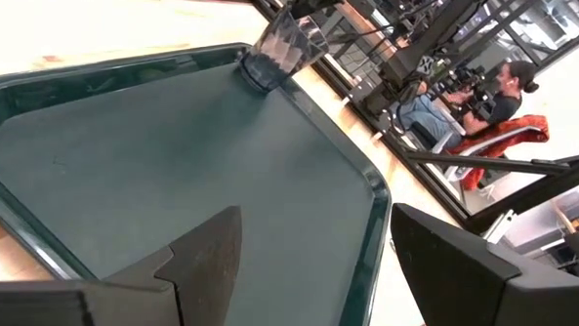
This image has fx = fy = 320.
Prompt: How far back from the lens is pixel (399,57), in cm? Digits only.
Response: 65.3

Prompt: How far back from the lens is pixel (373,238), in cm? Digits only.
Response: 43.0

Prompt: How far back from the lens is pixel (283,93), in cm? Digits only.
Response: 54.6

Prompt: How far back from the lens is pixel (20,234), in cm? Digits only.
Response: 18.1

